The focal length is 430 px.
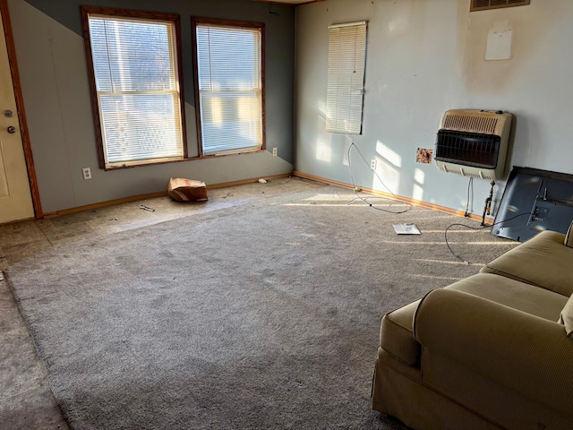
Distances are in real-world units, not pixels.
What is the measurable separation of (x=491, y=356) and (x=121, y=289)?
2243 millimetres

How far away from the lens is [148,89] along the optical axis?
4555 mm

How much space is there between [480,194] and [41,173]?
416 cm

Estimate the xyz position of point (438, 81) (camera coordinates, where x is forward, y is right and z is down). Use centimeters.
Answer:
(418, 148, -131)

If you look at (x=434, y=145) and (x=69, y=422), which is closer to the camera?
(x=69, y=422)

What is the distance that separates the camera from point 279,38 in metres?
5.43

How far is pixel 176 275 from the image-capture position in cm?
297

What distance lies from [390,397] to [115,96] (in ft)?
12.9

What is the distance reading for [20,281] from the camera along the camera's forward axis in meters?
2.85

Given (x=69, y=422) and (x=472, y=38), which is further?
(x=472, y=38)

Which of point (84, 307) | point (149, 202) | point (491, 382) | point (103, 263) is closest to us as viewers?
point (491, 382)

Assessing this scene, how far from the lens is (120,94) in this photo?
14.3 feet

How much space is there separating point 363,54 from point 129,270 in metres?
3.43

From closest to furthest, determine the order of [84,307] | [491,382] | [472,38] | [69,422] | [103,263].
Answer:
1. [491,382]
2. [69,422]
3. [84,307]
4. [103,263]
5. [472,38]

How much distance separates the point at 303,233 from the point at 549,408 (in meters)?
2.64

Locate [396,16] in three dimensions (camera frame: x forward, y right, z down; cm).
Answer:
(441, 113, -204)

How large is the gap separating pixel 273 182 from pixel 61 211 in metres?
2.55

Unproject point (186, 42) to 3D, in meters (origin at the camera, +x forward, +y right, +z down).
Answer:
(4.69, -1.09, -1.89)

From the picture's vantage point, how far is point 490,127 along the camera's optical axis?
3.69 metres

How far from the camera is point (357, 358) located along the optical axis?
209 centimetres

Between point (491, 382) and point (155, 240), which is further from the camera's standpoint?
point (155, 240)

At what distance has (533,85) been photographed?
354 centimetres

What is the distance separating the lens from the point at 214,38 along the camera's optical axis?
4906 millimetres
